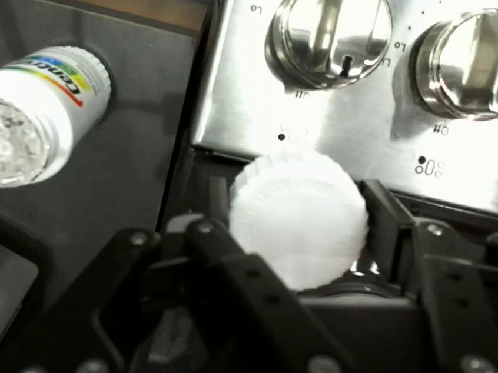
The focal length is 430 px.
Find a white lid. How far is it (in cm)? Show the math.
Pixel: (299, 216)
Opposite edges: (245, 167), (354, 261)
Size in the image = √((354 − 245)² + (261 − 167)²) = 144 px
Physical size ≈ 5.4 cm
Depth = focal length × physical size ÷ size in the image = 430 × 5.4 ÷ 144 = 16.1 cm
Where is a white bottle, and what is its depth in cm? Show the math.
Pixel: (27, 109)
Opposite edges: (8, 64), (55, 174)
Size in the image = √((55 − 8)² + (174 − 64)²) = 120 px
Physical size ≈ 5.4 cm
Depth = focal length × physical size ÷ size in the image = 430 × 5.4 ÷ 120 = 19.4 cm
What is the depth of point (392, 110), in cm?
20.8
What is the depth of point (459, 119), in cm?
21.2
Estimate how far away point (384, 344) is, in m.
0.085
